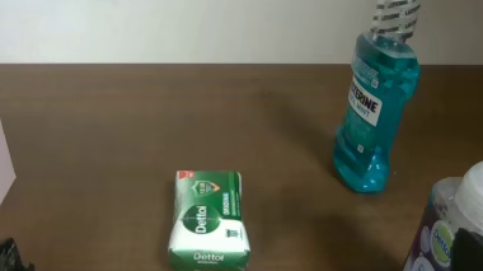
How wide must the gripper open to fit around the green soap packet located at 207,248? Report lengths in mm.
About 49 mm.
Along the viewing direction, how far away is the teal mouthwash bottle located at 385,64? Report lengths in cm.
I'd estimate 32.8 cm.
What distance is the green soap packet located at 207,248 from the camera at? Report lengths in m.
Around 0.284 m.
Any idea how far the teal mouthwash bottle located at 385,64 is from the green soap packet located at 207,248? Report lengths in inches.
Just about 7.8 in.
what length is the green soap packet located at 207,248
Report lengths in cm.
around 7.9 cm
